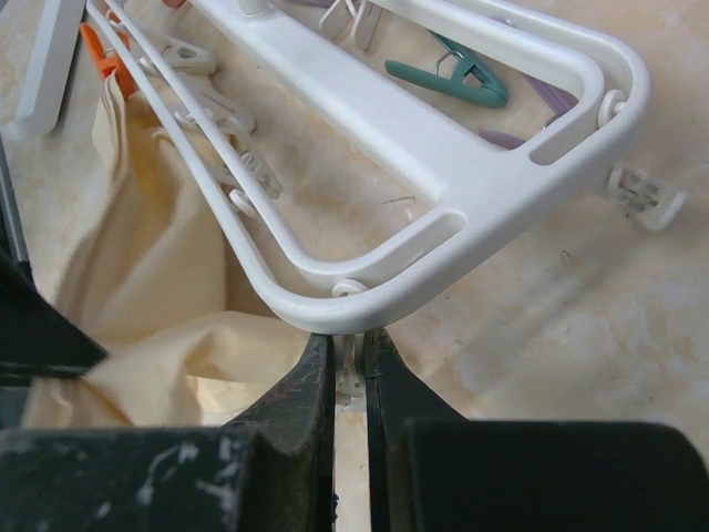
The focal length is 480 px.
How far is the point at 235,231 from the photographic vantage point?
0.149 metres

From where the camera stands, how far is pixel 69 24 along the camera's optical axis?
431mm

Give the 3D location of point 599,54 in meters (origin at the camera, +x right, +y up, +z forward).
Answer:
(0.076, 0.065, 0.145)

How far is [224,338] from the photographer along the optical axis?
0.199 meters

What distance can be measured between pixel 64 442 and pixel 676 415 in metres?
0.200

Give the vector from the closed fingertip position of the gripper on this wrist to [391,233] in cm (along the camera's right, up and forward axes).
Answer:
(1.7, 3.8, 9.5)

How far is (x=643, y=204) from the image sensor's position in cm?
18.0

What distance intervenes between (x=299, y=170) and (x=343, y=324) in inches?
7.04

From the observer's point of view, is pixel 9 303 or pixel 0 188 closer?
pixel 9 303

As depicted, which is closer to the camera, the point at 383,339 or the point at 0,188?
the point at 383,339

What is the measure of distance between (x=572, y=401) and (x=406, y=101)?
134 mm

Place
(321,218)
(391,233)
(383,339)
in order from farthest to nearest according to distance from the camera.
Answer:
(321,218) > (391,233) > (383,339)

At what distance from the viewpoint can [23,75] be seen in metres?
0.481

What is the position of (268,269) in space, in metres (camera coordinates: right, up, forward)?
(-0.024, -0.001, 0.139)

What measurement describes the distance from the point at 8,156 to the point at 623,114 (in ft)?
1.739

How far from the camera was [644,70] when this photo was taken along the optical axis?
5.28 inches

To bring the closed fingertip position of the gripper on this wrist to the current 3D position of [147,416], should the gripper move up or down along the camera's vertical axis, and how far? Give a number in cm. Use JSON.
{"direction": "down", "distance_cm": 3.6}

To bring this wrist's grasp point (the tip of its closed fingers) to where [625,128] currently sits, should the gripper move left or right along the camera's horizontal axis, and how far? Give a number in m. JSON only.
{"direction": "right", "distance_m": 0.072}

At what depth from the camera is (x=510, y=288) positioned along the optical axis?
0.210 meters

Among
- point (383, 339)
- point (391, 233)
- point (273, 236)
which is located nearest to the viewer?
point (383, 339)

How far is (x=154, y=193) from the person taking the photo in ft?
0.865

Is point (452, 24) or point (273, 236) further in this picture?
point (452, 24)

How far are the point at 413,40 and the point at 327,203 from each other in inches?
3.95

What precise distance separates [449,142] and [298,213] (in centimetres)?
14.4

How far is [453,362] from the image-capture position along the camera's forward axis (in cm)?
21.6

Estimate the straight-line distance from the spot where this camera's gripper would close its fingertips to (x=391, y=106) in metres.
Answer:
0.078

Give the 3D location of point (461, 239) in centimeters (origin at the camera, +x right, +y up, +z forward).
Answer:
(2.7, 0.7, 12.2)
